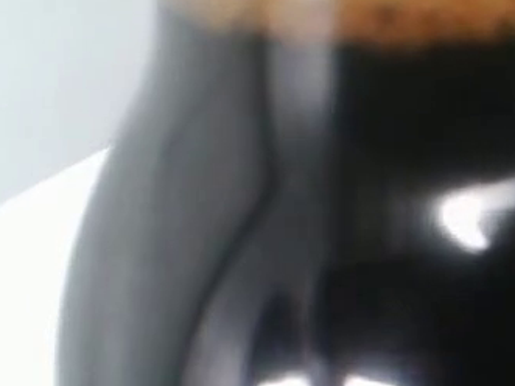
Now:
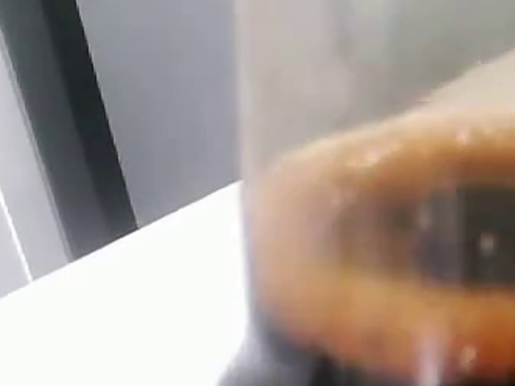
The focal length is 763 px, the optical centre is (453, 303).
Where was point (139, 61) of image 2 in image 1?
out of view
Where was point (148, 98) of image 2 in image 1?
out of view
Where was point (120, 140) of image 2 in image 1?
out of view
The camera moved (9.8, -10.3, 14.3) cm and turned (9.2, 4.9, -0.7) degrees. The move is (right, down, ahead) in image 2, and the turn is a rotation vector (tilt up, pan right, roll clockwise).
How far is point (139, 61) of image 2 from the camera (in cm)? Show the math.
In image 1: out of view, so can't triangulate
Depth by eye ≈ 91.0 cm
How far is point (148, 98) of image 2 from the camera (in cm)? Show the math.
In image 1: out of view, so can't triangulate
Depth by eye ≈ 93.2 cm
